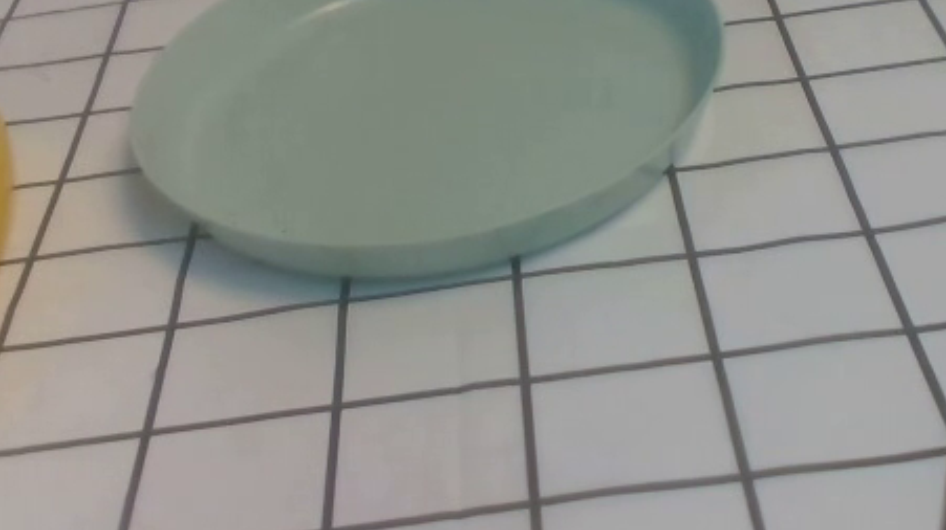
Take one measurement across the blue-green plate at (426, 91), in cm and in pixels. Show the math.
Actual size ≈ 18.3 cm
Edge pixels: (143, 174), (721, 30)
Apparent size = √((721 − 143)² + (174 − 30)²) = 596 px
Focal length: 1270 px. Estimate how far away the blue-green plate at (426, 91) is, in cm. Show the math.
Distance from the camera = focal length × actual size / apparent size = 1270 × 18.3 / 596 = 39.0 cm
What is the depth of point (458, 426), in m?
0.32
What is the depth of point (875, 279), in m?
0.34
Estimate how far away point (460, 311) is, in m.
0.35
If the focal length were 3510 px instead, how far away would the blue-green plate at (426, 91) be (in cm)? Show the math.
Distance from the camera = focal length × actual size / apparent size = 3510 × 18.3 / 596 = 107.8 cm
